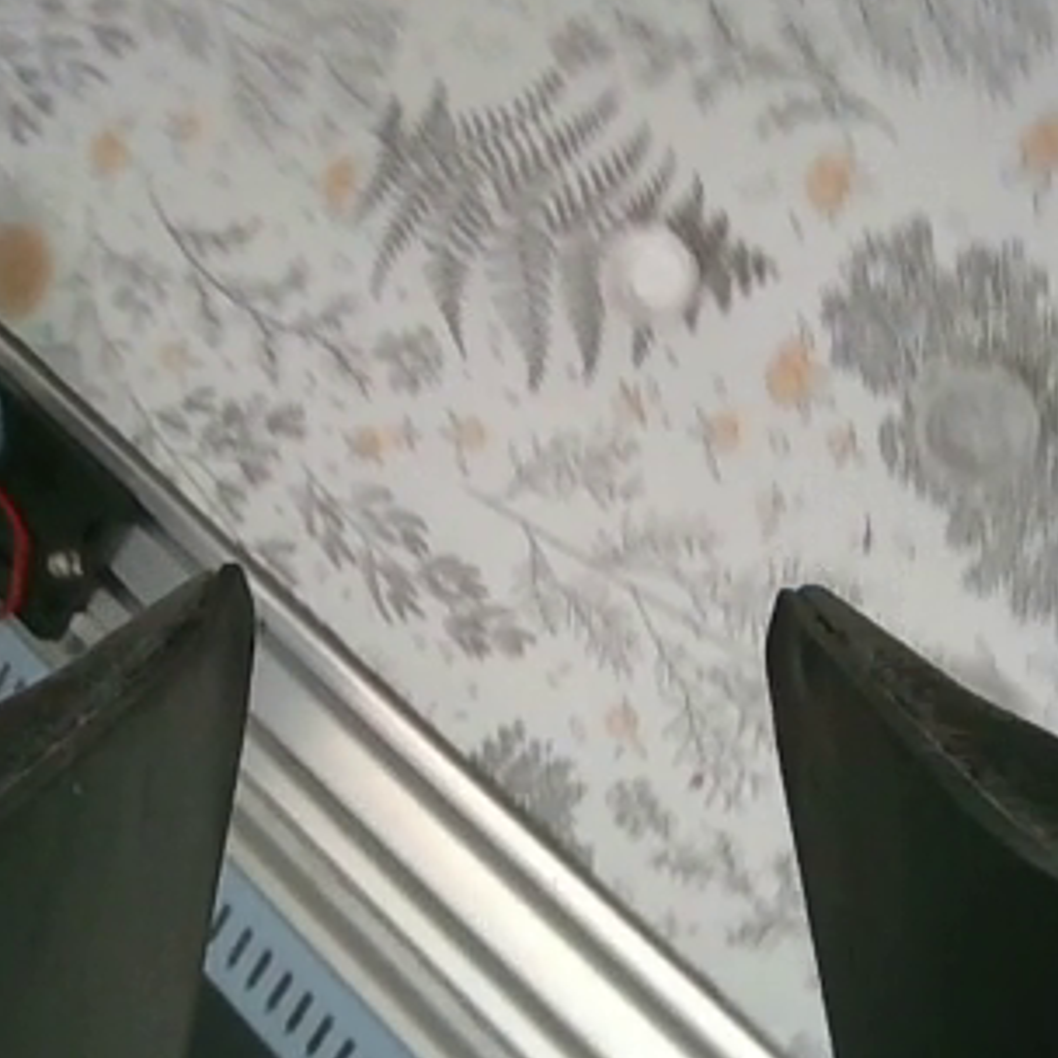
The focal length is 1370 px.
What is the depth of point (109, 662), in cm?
11.3
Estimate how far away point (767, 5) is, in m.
0.423
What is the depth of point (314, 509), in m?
0.492
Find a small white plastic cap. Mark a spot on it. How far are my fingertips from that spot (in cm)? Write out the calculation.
Where the fingertips would meet: pixel (505, 602), depth ≈ 14.9 cm
Small white plastic cap: pixel (649, 266), depth ≈ 43.6 cm
Forward = object depth - fingertip depth = 43.6 - 14.9 = 28.7 cm
Right of the fingertips ≈ 4.2 cm
Down from the fingertips ≈ -7.0 cm
Distance = √(forward² + right² + down²) = √(28.7² + 4.2² + (-7.0)²) = 29.8 cm
